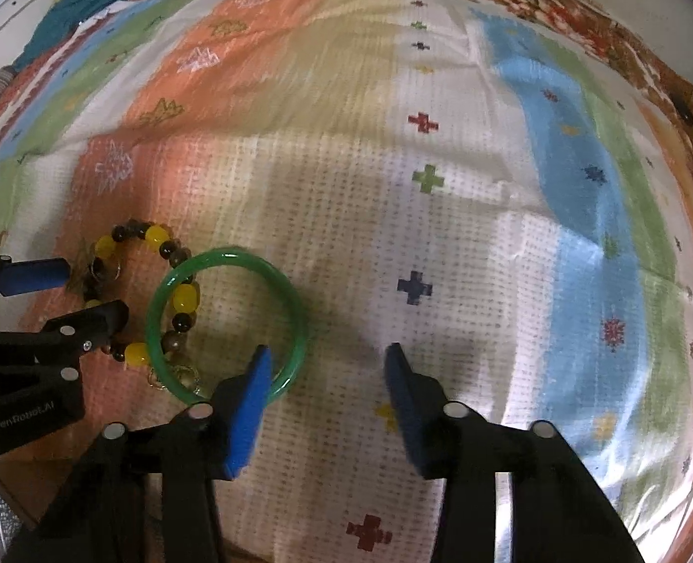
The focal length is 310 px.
More than 2 in between the camera and pixel (326, 540)? Return a boolean.
=> true
More than 1.2 in between the camera and pixel (112, 448)? Return a boolean.
=> true
More than 4 in between the camera and pixel (288, 76)? Return a boolean.
=> true
More than 9 in between the camera and pixel (508, 192)? Return a boolean.
=> false
More than 2 in between the camera and pixel (227, 528)? Return a boolean.
=> true
